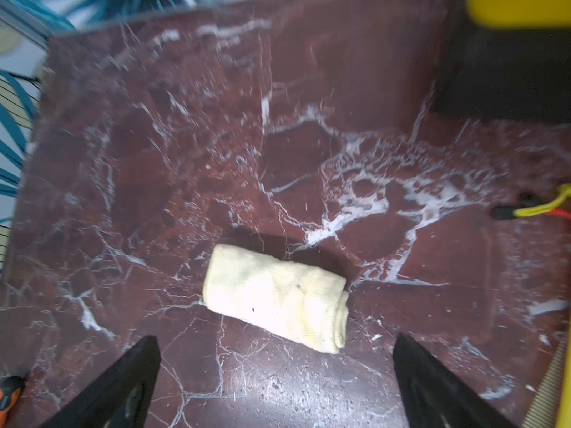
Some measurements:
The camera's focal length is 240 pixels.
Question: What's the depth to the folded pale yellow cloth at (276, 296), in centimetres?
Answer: Around 22.8 centimetres.

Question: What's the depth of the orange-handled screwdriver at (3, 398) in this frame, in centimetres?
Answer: Around 33.9 centimetres.

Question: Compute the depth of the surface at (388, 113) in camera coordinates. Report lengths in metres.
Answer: Around 0.277 metres.

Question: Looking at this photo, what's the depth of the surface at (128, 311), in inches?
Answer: Around 13.0 inches.

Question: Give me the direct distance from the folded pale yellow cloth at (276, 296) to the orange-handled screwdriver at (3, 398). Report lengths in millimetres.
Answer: Around 461 millimetres.

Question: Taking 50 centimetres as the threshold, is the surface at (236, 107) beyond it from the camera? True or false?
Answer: False.

